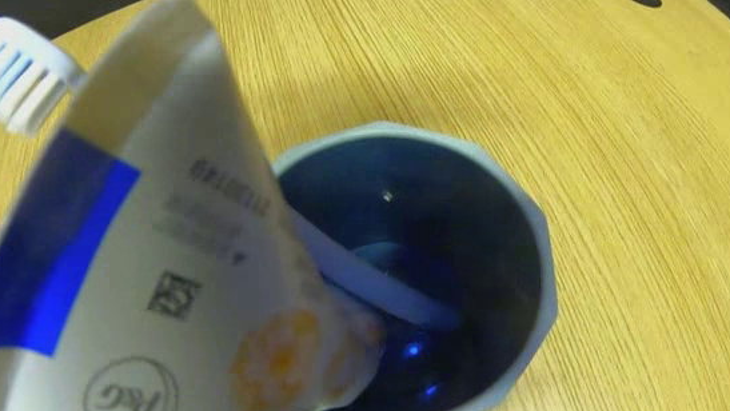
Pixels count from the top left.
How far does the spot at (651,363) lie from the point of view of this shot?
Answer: 0.177 meters
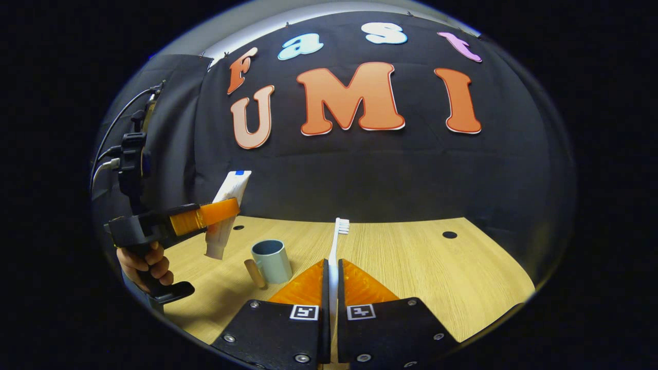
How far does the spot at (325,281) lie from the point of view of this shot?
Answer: 0.100 meters
